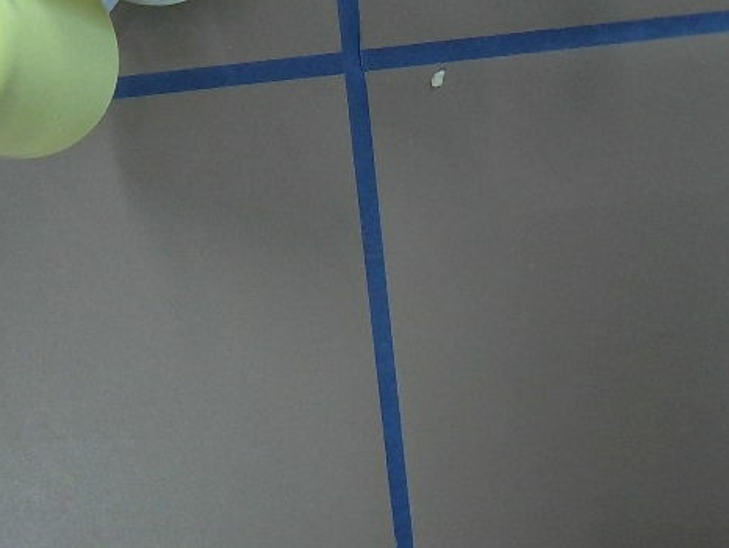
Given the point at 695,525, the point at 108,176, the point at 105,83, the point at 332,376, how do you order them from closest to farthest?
the point at 105,83, the point at 108,176, the point at 332,376, the point at 695,525

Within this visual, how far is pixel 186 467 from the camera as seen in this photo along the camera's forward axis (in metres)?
0.377

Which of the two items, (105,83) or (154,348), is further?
(154,348)

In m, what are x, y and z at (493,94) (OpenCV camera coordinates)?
(0.061, -0.085, 0.353)

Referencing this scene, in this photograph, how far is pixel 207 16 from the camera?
33.7 cm

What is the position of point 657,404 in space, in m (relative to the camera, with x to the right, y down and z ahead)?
(0.156, 0.070, 0.388)

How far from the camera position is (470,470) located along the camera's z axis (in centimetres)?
38.8

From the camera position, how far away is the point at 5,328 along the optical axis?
357mm

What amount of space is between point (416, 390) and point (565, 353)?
0.080 m

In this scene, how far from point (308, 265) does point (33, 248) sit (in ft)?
0.438

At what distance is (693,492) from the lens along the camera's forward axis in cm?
39.9

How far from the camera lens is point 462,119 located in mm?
354

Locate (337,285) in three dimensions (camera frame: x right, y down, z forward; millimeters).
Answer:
(-14, 6, 364)

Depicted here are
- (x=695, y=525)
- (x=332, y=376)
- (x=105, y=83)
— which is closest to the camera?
(x=105, y=83)

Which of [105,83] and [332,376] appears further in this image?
[332,376]

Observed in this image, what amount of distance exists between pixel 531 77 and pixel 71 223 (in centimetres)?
23.1

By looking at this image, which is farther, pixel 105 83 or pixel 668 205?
pixel 668 205

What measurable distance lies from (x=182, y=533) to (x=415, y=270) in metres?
0.188

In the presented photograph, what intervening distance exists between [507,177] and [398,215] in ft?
0.186

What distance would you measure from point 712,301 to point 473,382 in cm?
13.0

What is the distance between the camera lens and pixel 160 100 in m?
0.342

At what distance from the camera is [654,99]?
35.8cm

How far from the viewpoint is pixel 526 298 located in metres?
0.372
